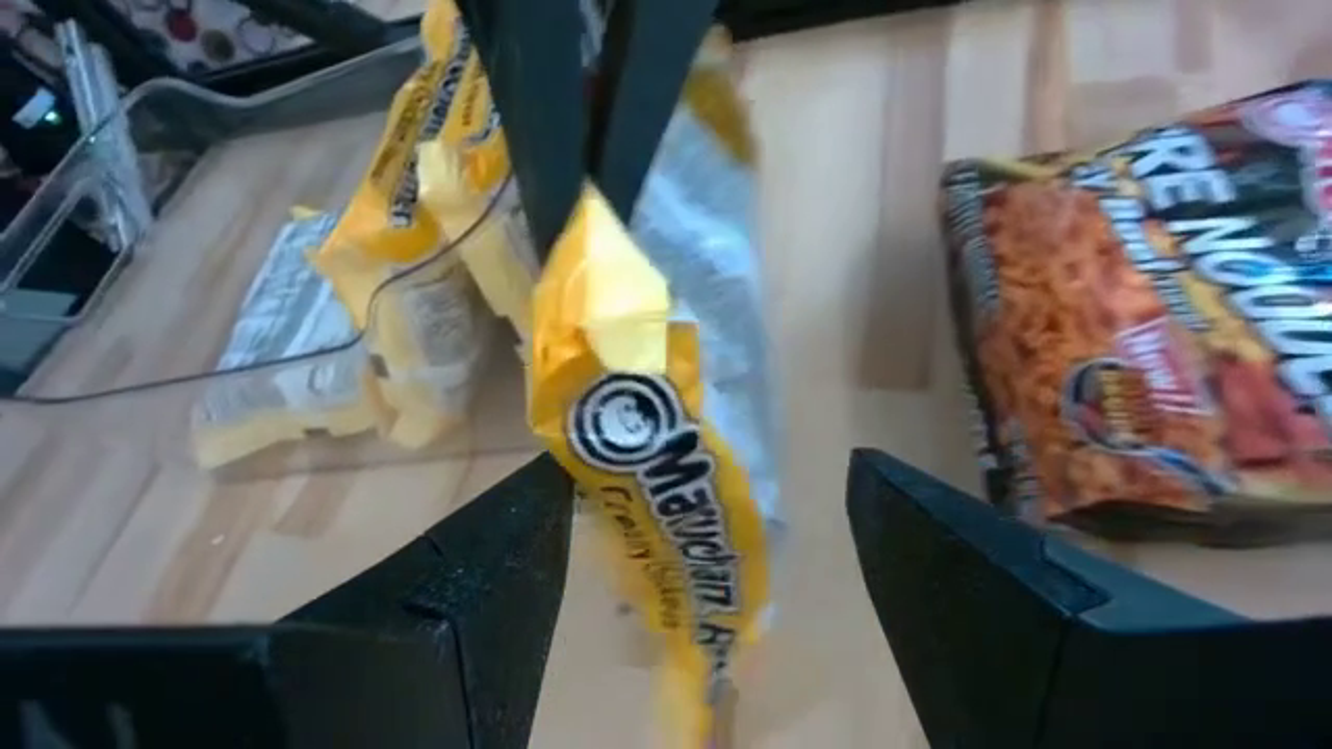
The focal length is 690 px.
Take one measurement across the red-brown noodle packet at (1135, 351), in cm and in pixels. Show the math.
Actual size ≈ 11.0 cm
Opposite edges: (1135, 134), (1135, 539)
Size in pixels = 539 − 134 = 405 px
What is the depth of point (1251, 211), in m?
0.171
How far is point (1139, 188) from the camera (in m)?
0.181
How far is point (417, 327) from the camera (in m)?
0.215
